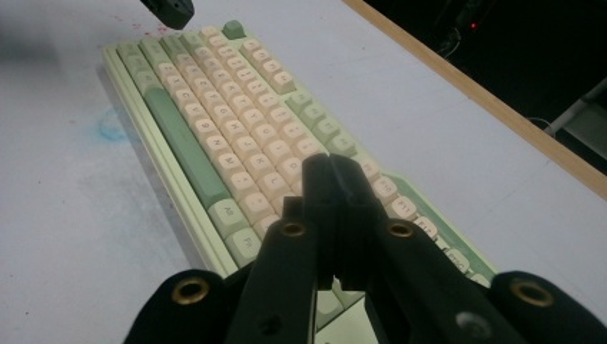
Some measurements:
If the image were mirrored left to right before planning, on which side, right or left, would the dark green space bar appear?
Right.
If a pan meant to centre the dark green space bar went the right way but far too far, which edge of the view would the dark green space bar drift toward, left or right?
Right.
